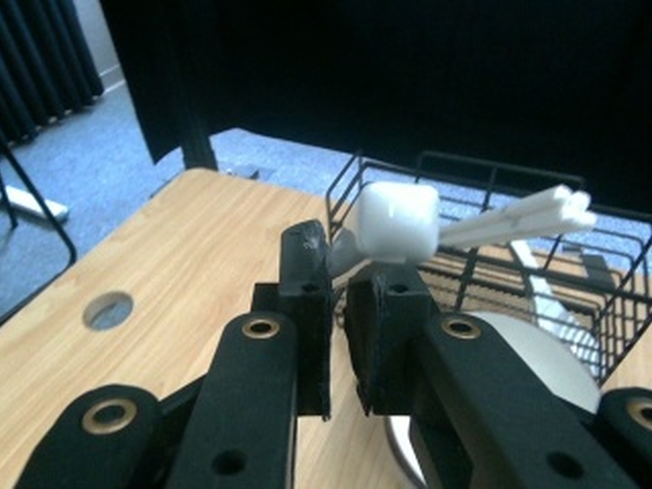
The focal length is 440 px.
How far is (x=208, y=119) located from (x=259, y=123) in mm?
177

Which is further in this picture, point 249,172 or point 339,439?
point 249,172

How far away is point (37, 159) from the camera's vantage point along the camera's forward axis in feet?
6.01

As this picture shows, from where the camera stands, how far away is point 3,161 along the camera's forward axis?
5.988 feet

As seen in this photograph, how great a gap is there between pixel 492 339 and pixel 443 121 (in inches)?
49.37

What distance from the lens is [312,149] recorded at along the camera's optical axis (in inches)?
71.06

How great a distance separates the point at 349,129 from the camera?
4.603ft

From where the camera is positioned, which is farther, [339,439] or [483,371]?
[339,439]

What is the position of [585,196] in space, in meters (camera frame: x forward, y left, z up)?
(0.199, -0.111, 0.021)

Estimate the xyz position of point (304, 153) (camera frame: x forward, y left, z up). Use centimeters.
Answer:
(179.4, 9.1, 36.7)

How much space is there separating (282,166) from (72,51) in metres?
1.25

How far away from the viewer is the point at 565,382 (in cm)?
26.7

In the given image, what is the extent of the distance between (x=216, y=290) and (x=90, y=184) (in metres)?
1.51

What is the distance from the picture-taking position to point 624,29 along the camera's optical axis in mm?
950

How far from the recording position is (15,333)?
401mm

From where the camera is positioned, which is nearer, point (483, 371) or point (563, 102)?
point (483, 371)

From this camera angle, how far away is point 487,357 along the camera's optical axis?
0.07 metres
